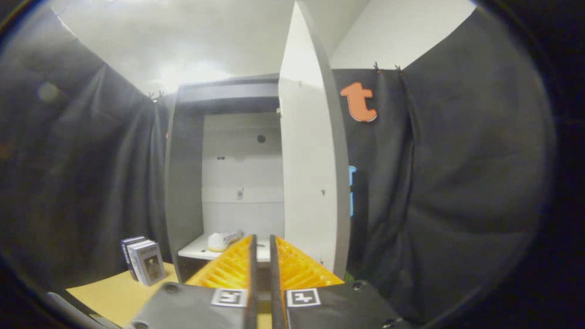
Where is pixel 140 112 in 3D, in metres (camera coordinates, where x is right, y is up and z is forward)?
(-0.927, 0.371, 0.881)

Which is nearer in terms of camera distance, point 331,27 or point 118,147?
point 118,147

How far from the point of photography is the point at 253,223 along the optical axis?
750mm

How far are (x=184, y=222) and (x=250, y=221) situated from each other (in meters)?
0.282

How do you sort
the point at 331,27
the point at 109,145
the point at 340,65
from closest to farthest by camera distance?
1. the point at 109,145
2. the point at 331,27
3. the point at 340,65

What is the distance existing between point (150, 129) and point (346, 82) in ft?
4.145

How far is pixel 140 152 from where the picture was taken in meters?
0.900

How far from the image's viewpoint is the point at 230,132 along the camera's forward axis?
795mm

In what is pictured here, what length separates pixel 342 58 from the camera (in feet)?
5.521

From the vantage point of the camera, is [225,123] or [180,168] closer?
[180,168]

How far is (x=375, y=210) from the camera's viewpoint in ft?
2.967

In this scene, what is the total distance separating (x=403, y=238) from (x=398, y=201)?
25.0 centimetres

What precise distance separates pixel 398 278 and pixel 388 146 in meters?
0.864

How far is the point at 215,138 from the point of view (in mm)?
781

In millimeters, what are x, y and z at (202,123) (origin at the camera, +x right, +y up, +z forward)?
(-384, 203, 751)

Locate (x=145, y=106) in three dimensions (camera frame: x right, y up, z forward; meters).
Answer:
(-0.930, 0.431, 0.927)

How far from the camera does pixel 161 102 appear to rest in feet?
3.404

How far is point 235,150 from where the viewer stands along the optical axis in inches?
30.96

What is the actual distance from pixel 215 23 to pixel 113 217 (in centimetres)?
187.7

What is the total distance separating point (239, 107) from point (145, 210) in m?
0.899

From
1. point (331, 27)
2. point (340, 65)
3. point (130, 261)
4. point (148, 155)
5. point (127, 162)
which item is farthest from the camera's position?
point (340, 65)

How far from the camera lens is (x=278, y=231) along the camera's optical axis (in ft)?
2.493
